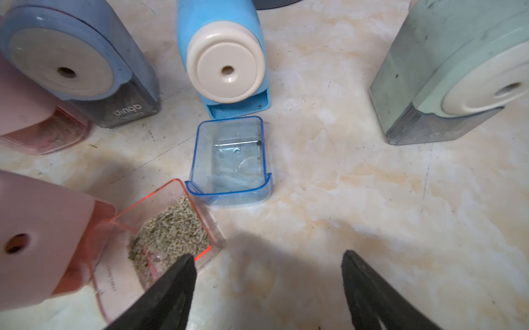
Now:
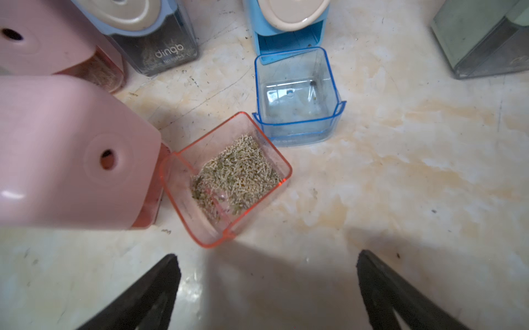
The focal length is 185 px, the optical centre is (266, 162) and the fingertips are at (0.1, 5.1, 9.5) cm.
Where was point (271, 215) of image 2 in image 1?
[203, 279]
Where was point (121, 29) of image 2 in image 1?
[77, 95]
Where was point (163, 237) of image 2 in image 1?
[94, 299]
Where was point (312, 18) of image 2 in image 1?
[250, 92]
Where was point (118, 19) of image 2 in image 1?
[73, 89]
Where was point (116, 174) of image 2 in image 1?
[25, 255]
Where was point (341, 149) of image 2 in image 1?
[277, 210]
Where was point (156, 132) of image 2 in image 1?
[89, 199]
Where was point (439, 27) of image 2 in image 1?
[374, 96]
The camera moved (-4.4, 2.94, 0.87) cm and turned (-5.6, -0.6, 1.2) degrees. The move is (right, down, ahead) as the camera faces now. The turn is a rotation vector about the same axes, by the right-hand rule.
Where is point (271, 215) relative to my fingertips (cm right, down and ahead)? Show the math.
In image 1: (203, 279)
Lens distortion: small
Without the rotation = (203, 279) rotated by (5.6, 0.6, -1.2) degrees = (211, 256)
Parallax in x = 211 − 271 = -60 px
Pixels from centre = 211 − 266 = -55 px
Depth = (focal length × move right − pixels from centre × move ahead) ÷ parallax = (185 × (-4.4) − (-55) × 0.87) ÷ (-60) = (-814 − (-47.85)) ÷ (-60) = -766.15 ÷ (-60) = 12.8 cm
Right of the camera ≈ 0.4 cm
Down from the camera ≈ 3.4 cm
From the fingertips = (right, down, depth) − fingertips = (0.4, 3.4, 12.8) − (0.1, 5.1, 9.5) = (0.3, -1.7, 3.3) cm
Between the fingers? no
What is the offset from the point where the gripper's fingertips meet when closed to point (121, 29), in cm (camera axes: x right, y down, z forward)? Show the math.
In image 1: (77, 95)
Lens distortion: small
Without the rotation = (77, 95) rotated by (5.6, 0.6, -1.2) degrees = (72, 79)
Parallax in y = 79 − 29 = 50 px
Pixels from centre = 79 − 162 = -83 px
Depth = (focal length × move down − pixels from centre × move ahead) ÷ parallax = (185 × 2.94 − (-83) × 0.87) ÷ 50 = (543.9 − (-72.21)) ÷ 50 = 616.11 ÷ 50 = 12.3 cm
Right of the camera ≈ -9.7 cm
Down from the camera ≈ -8.3 cm
From the fingertips = (right, down, depth) − fingertips = (-9.7, -8.3, 12.3) − (0.1, 5.1, 9.5) = (-9.8, -13.4, 2.8) cm
Between the fingers? no
